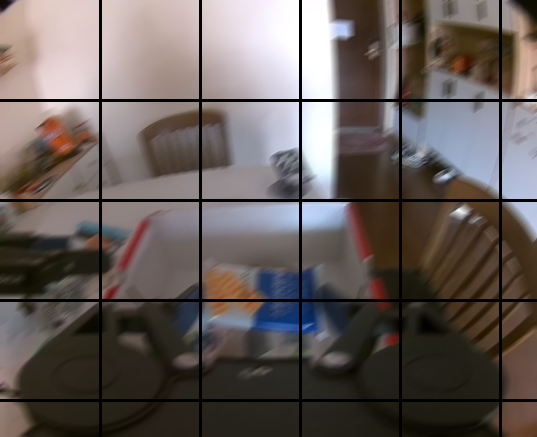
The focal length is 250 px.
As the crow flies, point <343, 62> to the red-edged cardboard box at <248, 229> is 2825 mm.
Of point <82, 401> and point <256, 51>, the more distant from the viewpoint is point <256, 51>.
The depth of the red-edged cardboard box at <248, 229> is 334 mm.
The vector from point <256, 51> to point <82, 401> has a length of 1247 mm.
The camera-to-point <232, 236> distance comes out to 342 mm.
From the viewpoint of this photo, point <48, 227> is 551 mm away.
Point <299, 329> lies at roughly 123 mm from the camera.
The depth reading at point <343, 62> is 2242 mm.
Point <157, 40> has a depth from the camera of 847 mm.
